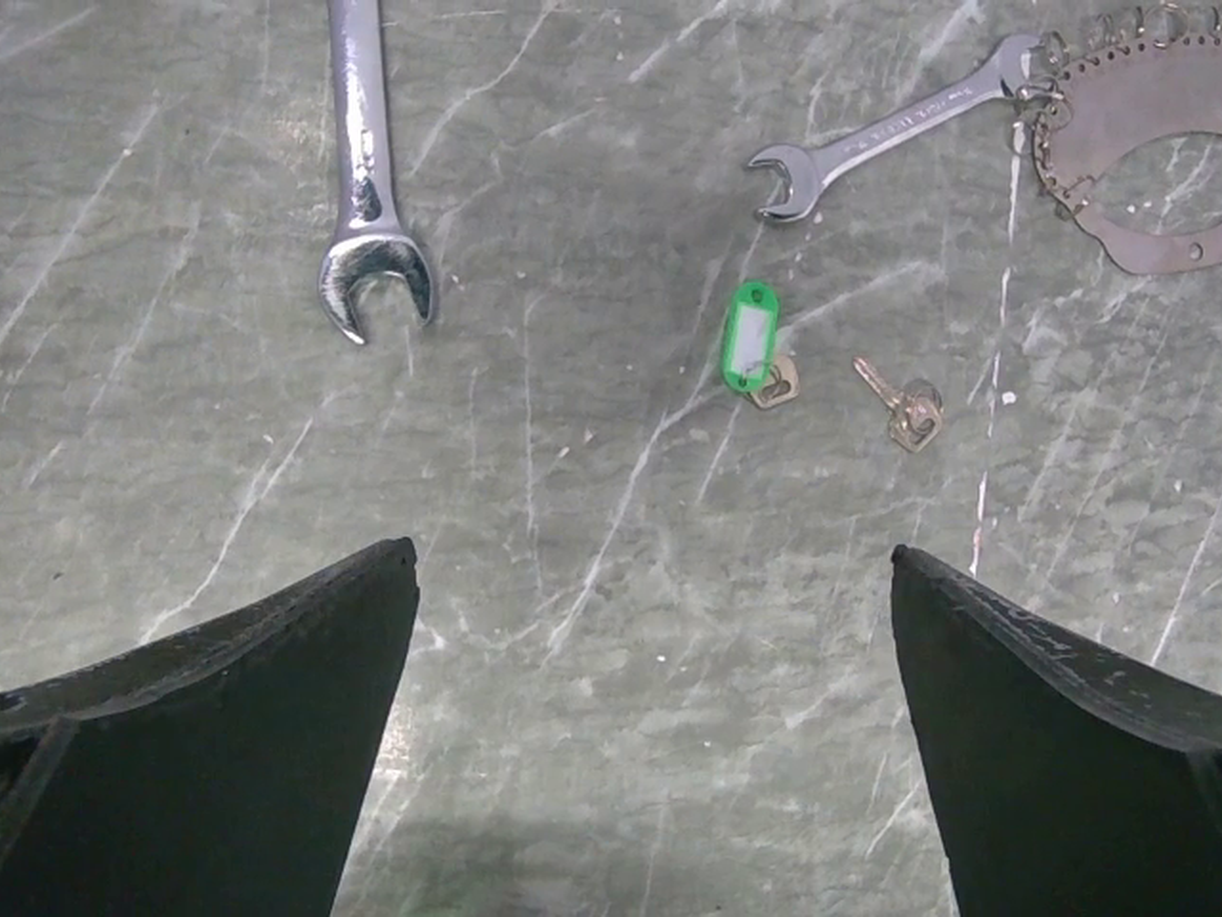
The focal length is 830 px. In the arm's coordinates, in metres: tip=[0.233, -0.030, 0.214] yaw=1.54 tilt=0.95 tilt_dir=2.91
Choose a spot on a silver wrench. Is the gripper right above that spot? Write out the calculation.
Silver wrench: pixel (812, 167)
Going straight down, the gripper lands at: (538, 521)
Gap right in the picture ≈ 0.118 m
Gap up in the picture ≈ 0.160 m
Picture right, in the arm's axes = (cos(yaw), sin(yaw)) = (cos(1.54), sin(1.54)) = (0.031, 1.000)
Picture up, in the arm's axes = (-sin(yaw), cos(yaw)) = (-1.000, 0.031)
Move = gap right * picture right + gap up * picture up = 0.118 * (0.031, 1.000) + 0.160 * (-1.000, 0.031) = (-0.156, 0.123) m
Goal = tip + move = (0.233, -0.030) + (-0.156, 0.123) = (0.077, 0.093) m
Distance to move = sqrt((-0.156)^2 + 0.123^2) = 0.199 m
Lined up (within 0.02 m)? 0.199 >= 0.02, so no
